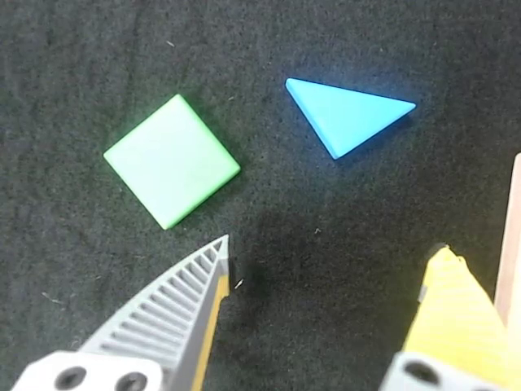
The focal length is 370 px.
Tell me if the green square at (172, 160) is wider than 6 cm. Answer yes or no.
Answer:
No
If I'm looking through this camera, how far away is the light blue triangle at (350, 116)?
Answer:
About 13.3 cm
